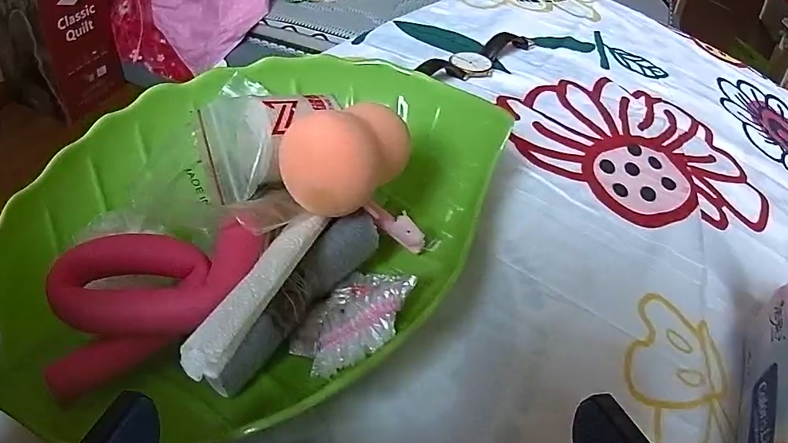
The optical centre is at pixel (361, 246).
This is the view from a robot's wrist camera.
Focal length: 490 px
Prompt: Find the wristwatch in the camera frame (x forward, y left, z up) and report its coordinates in inches.
Response: (12.9, -3.0, 5.4)

Prompt: Compute the position of the small pink packet relative to the camera in inches. Axis convention: x forward, y left, z up.
Response: (6.4, 0.0, -0.8)

